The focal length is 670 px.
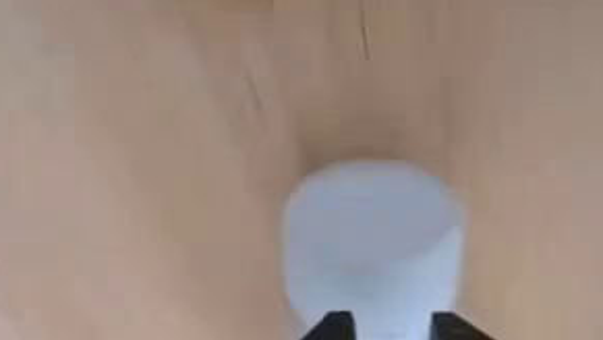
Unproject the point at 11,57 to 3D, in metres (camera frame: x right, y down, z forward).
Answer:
(-0.056, -0.021, 0.133)

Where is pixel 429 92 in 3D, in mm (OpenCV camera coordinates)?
(25, -15, 129)

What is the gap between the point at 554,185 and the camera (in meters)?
0.14

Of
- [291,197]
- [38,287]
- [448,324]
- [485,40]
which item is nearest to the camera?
[448,324]

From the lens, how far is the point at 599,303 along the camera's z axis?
15.4 cm

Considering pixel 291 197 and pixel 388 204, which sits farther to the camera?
pixel 291 197

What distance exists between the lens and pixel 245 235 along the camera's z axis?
6.01 inches

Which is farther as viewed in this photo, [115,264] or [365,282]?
[115,264]

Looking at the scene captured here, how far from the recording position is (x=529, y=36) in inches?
4.75

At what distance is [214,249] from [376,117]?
0.05m

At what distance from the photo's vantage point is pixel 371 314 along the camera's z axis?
108 mm

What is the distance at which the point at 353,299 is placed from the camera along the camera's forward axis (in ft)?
0.36

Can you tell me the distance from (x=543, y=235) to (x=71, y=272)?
0.11 metres

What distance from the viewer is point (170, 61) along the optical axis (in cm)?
13.1

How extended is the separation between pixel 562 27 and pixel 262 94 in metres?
0.06

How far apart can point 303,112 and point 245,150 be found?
0.050ft

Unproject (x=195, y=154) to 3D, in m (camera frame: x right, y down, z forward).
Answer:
(-0.022, -0.003, 0.142)

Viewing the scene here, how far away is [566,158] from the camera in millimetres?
134

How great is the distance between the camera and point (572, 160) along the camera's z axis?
134 millimetres

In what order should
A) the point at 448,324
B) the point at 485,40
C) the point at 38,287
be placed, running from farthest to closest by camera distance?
the point at 38,287
the point at 485,40
the point at 448,324

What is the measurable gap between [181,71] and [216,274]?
0.05 metres

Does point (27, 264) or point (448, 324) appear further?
point (27, 264)

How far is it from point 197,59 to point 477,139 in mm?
57
